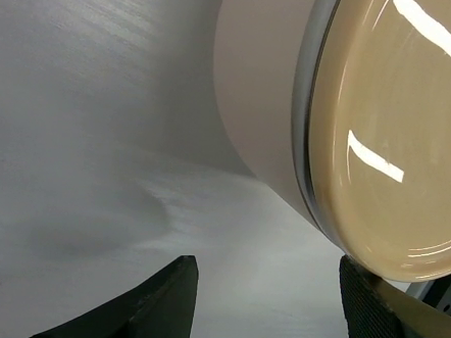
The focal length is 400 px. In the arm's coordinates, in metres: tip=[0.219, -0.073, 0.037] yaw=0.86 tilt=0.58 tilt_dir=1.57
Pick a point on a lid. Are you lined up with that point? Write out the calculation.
Lid: at (447, 125)
Where the gripper would land: (234, 228)
Error right in the image ≈ 0.036 m
Error up in the image ≈ 0.058 m
Image right, in the arm's axes = (cos(yaw), sin(yaw)) = (cos(0.86), sin(0.86)) = (0.652, 0.758)
Image up, in the arm's axes = (-sin(yaw), cos(yaw)) = (-0.758, 0.652)
Move = error right × image right + error up × image up = 0.036 × (0.652, 0.758) + 0.058 × (-0.758, 0.652) = (-0.020, 0.065) m
New position = tip + move = (0.219, -0.073) + (-0.020, 0.065) = (0.199, -0.008) m
Length of the move = √((-0.020)² + 0.065²) = 0.068 m
Lined up (within 0.02 m)? 0.068 ≥ 0.02, so no
